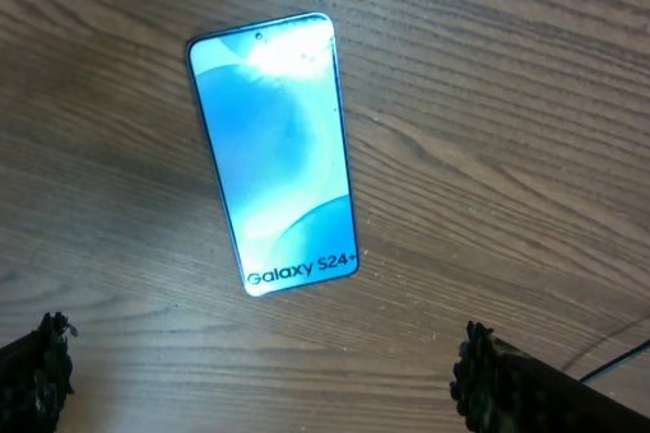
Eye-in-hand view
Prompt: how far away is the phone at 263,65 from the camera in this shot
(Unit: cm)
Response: The phone at 263,65 is at a depth of 21.1 centimetres.

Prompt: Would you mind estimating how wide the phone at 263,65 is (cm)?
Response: Edge to edge, the phone at 263,65 spans 7.4 centimetres.

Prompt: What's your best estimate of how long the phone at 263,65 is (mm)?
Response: The length of the phone at 263,65 is about 155 millimetres.

